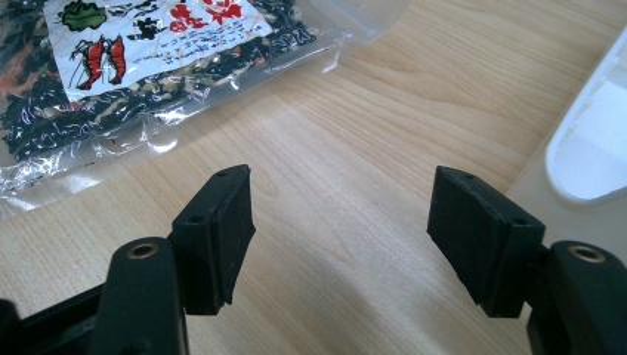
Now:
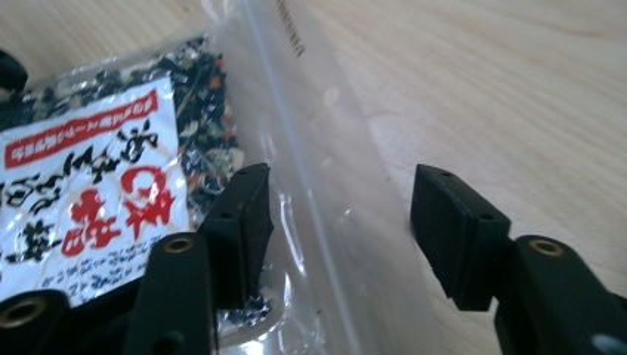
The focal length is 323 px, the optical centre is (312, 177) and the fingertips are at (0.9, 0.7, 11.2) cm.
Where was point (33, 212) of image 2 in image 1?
[140, 15]
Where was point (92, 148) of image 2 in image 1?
out of view
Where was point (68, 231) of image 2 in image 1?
[172, 22]
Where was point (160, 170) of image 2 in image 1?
out of view
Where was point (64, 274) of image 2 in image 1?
[177, 39]
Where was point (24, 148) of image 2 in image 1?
out of view
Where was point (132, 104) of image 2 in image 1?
out of view
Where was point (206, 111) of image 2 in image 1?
out of view
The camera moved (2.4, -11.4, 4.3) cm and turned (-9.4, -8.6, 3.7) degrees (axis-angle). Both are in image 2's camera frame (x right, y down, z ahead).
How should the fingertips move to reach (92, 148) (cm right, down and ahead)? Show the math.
Same point in image 1: out of view, so can't triangulate
Estimated depth: about 14.3 cm
Right of the camera: about -9.9 cm
Down from the camera: about -1.3 cm
From the fingertips = (right, down, depth) - fingertips = (-9.9, -1.3, 14.3) - (0.9, 0.7, 11.2) = (-10.8, -2.0, 3.1) cm
Would the fingertips close on that exact spot? no
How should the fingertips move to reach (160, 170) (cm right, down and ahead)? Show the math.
Same point in image 1: out of view, so can't triangulate
Estimated depth: about 13.5 cm
Right of the camera = (x - centre x) * depth / focal length = (160 - 312) * 13.5 / 323 = -6.4 cm
Down from the camera = (y - centre y) * depth / focal length = (170 - 177) * 13.5 / 323 = -0.3 cm
From the fingertips = (right, down, depth) - fingertips = (-6.4, -0.3, 13.5) - (0.9, 0.7, 11.2) = (-7.3, -1.0, 2.3) cm
Would the fingertips close on that exact spot? no
